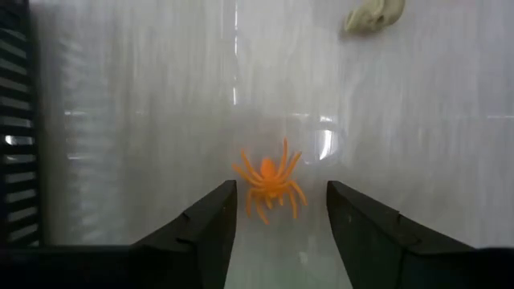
Q1. Relative to the gripper, where exactly is the orange spider: left/right, above/below, ahead/behind? (Unit: centimeters)
A1. left 0.6 centimeters, up 0.4 centimeters, forward 0.2 centimeters

Q2. the tan trinket less than 5 centimeters from the end effector fingertips
True or false?
A2. false

